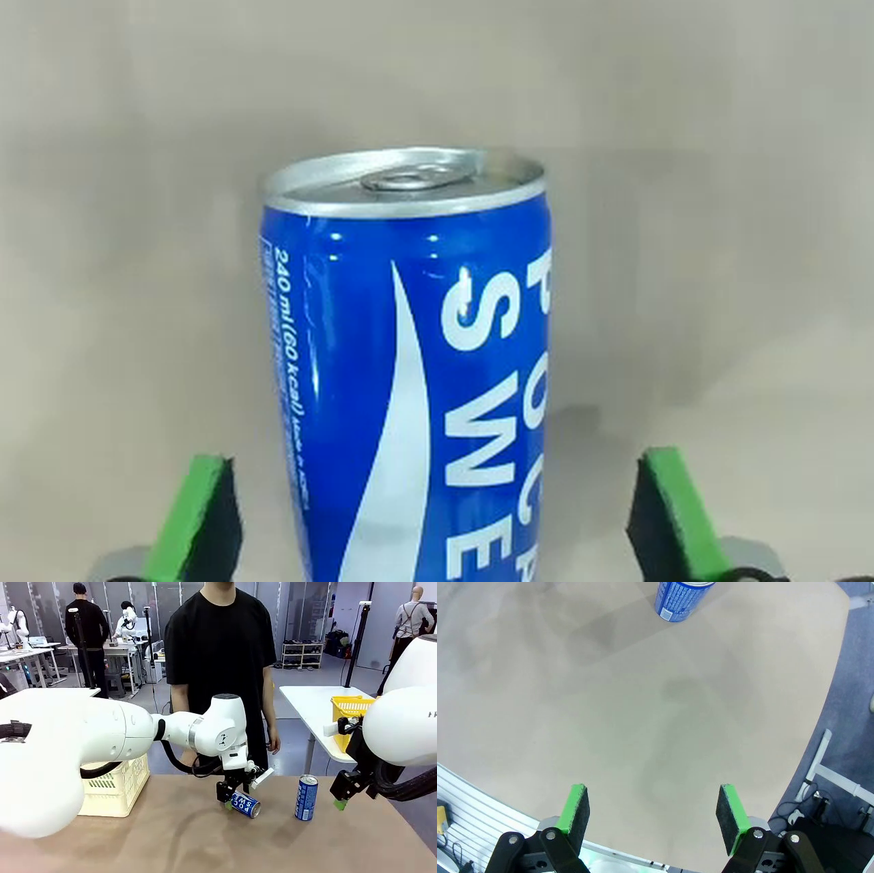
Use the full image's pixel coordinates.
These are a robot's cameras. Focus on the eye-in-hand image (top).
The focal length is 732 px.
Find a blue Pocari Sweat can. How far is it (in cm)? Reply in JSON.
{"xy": [415, 432], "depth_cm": 11.5}
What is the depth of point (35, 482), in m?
0.196
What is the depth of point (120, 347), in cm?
17.4
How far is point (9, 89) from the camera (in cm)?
15.8
